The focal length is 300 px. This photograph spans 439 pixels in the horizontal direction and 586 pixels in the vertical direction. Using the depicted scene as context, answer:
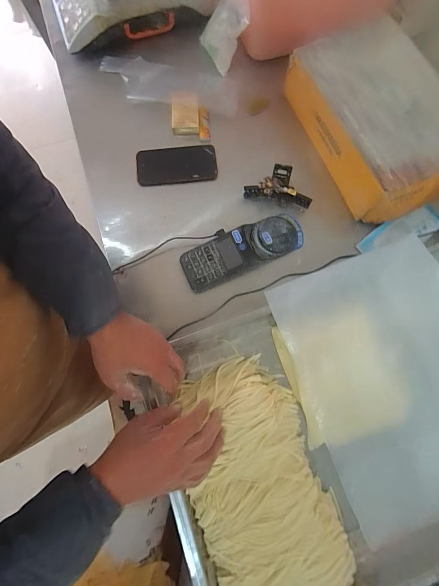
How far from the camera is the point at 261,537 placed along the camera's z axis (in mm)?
458

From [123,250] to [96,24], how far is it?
47.5 cm

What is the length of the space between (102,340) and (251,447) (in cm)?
26.7

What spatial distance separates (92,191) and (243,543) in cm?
60.0

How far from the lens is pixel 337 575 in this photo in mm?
463

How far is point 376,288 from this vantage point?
493 millimetres

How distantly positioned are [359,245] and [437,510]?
40.6 centimetres

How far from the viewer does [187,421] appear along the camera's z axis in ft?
1.268

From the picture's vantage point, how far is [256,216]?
22.11 inches

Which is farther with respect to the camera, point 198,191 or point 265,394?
point 198,191

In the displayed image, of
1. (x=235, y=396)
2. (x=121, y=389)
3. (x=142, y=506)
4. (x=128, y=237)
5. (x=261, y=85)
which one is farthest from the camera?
(x=142, y=506)

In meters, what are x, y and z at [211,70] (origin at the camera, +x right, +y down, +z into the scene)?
(-0.019, -0.490, 0.591)

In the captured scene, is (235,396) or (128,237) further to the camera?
(128,237)

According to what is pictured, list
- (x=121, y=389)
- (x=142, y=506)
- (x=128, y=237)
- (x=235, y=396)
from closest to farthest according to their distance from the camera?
(x=121, y=389) → (x=235, y=396) → (x=128, y=237) → (x=142, y=506)

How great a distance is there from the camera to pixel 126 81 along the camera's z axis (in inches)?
22.68

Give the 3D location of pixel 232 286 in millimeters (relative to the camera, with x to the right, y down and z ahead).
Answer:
(21, -20, 551)

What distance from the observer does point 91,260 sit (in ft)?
1.153

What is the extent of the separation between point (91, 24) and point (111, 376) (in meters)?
0.679

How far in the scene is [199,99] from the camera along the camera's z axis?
569 millimetres

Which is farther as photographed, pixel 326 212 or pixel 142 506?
pixel 142 506

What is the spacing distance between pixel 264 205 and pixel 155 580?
2.488ft

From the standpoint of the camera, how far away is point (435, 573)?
46.2 cm

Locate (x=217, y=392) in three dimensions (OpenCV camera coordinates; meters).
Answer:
(-0.007, 0.147, 0.499)
